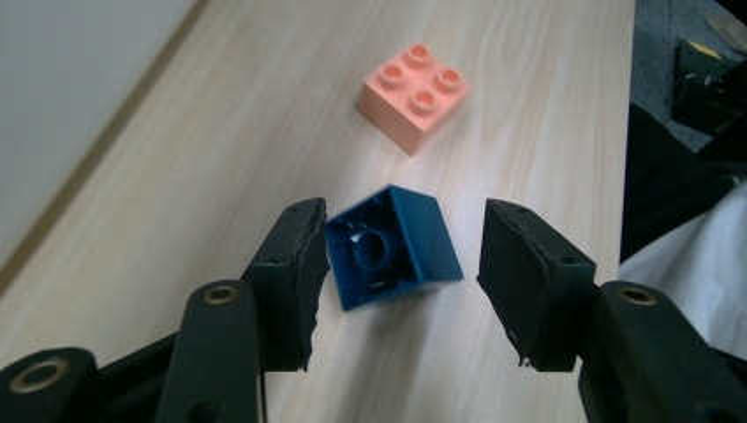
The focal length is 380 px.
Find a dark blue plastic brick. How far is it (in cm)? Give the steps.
Location: (393, 254)
Endpoints: (376, 195), (403, 293)
Size in the image = sqrt((403 - 376)^2 + (293 - 195)^2) = 102 px
Physical size ≈ 3.1 cm
Distance = focal length * physical size / size in the image = 380 * 3.1 / 102 = 11.5 cm
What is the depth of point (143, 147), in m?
0.14
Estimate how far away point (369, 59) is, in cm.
17.7
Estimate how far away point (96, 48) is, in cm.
11.9
